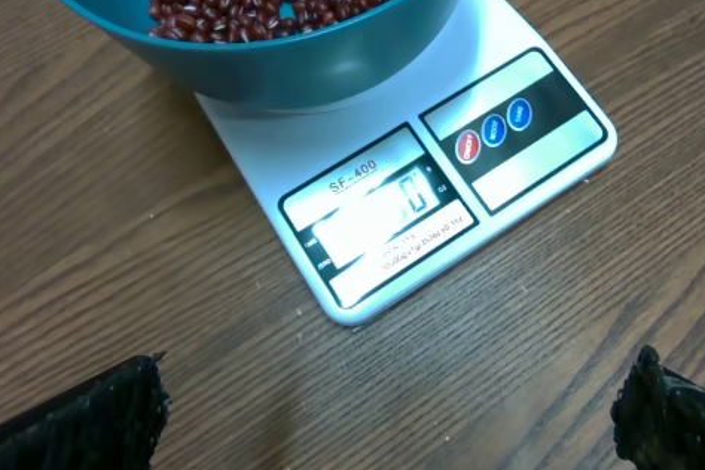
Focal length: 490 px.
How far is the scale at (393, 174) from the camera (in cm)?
22.4
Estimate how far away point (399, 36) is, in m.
0.16
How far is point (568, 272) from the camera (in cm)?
21.0
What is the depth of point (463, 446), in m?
0.19
